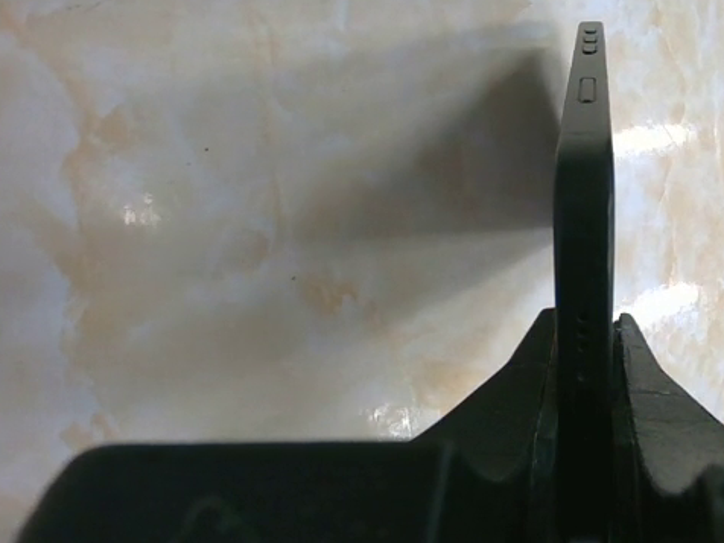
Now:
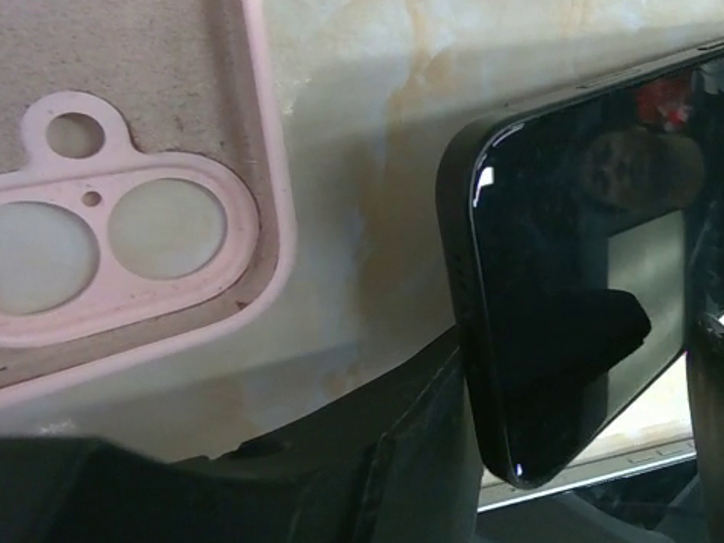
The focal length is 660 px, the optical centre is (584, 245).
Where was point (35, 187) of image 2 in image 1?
out of view
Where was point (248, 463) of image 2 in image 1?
on the gripper
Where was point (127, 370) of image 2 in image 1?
out of view
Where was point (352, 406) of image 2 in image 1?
on the gripper
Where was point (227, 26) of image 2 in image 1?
out of view
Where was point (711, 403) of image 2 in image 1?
on the gripper
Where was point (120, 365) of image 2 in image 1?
out of view
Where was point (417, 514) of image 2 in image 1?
on the gripper
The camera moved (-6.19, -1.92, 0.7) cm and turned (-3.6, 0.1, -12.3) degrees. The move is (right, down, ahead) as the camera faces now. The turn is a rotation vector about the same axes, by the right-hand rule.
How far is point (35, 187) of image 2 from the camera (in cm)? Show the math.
Match in image 1: out of view, so can't triangulate
Estimated depth: about 9.0 cm
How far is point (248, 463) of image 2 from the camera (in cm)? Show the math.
Match in image 1: it moves with the camera, so can't triangulate
Estimated depth: about 6.6 cm
